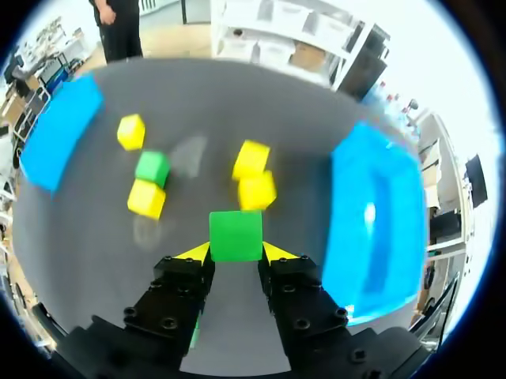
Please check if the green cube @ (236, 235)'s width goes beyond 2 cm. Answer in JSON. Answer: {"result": true}
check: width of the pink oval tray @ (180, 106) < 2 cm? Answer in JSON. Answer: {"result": null}
